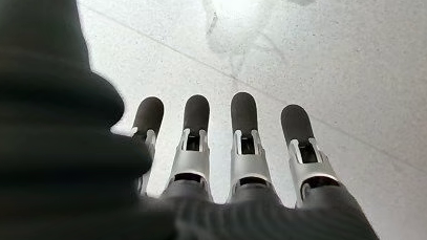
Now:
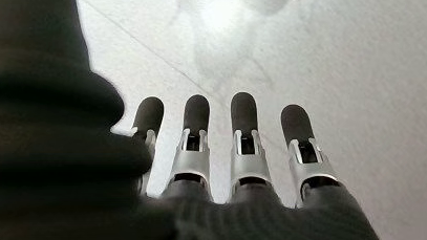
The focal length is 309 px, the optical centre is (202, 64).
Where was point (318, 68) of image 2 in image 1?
[363, 47]
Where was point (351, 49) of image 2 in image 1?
[395, 22]
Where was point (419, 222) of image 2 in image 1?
out of view
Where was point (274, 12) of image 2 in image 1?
[309, 0]
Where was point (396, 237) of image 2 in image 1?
out of view
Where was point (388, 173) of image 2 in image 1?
out of view
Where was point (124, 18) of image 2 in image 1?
[164, 34]
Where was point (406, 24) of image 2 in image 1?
out of view
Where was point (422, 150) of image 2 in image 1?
out of view
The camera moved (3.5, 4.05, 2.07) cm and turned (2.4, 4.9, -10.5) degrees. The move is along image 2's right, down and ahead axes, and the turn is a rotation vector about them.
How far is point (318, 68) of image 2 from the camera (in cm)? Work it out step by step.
In image 1: (363, 47)
Lens distortion: small
Corrected for the turn = (363, 47) rotated by (-2.4, -4.9, 10.5) degrees = (330, 86)
Parallax in y = 86 − 68 = 18 px
Pixels from centre = 86 − 64 = 22 px
Depth = (focal length × move down − pixels from centre × move ahead) / parallax = (309 × 4.05 − 22 × 2.07) / 18 = (1251.45 − 45.54) / 18 = 1205.91 / 18 = 67.0 cm
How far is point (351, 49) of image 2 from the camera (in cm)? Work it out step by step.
In image 1: (395, 22)
Lens distortion: small
Corrected for the turn = (395, 22) rotated by (-2.4, -4.9, 10.5) degrees = (363, 68)
Parallax in y = 68 − 49 = 19 px
Pixels from centre = 68 − 64 = 4 px
Depth = (focal length × move down − pixels from centre × move ahead) / parallax = (309 × 4.05 − 4 × 2.07) / 19 = (1251.45 − 8.28) / 19 = 1243.17 / 19 = 65.4 cm
